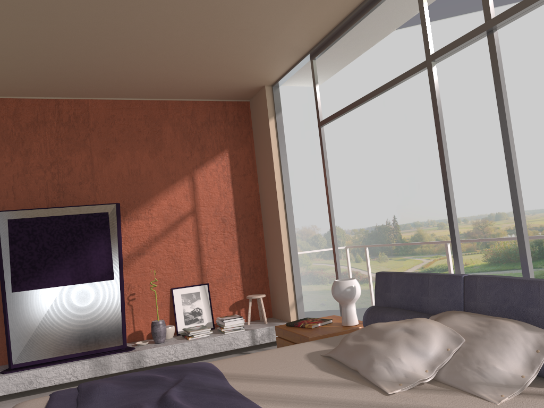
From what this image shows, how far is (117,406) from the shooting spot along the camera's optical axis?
6.96 ft

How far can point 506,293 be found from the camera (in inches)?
91.2

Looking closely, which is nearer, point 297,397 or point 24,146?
point 297,397

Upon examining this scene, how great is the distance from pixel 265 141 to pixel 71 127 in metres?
2.29

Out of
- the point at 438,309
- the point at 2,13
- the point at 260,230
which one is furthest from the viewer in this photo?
the point at 260,230

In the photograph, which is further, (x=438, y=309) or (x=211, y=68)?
(x=211, y=68)

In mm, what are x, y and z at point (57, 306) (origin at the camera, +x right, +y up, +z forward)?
(-2177, -1036, 4774)

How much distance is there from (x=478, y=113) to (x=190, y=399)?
70.6 feet

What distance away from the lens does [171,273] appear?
568 cm

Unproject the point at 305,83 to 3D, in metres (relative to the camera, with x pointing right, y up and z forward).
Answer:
(0.42, 1.51, 5.88)

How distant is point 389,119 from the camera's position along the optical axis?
863 inches

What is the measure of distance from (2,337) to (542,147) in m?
21.1

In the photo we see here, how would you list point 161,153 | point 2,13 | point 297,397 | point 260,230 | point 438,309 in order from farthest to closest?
point 260,230 > point 161,153 > point 2,13 > point 438,309 > point 297,397

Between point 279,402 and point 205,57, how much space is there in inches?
144

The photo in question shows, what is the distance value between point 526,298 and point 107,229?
4135mm

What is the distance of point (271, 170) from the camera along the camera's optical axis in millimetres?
5801

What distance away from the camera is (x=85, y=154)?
5464 mm

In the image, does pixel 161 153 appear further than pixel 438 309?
Yes

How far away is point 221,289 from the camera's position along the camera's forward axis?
5893mm

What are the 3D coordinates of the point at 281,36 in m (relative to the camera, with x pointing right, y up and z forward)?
(0.09, 1.58, 4.44)

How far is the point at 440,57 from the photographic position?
3.21 meters

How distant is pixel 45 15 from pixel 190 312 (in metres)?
3.50

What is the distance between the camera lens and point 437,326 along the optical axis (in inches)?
88.0
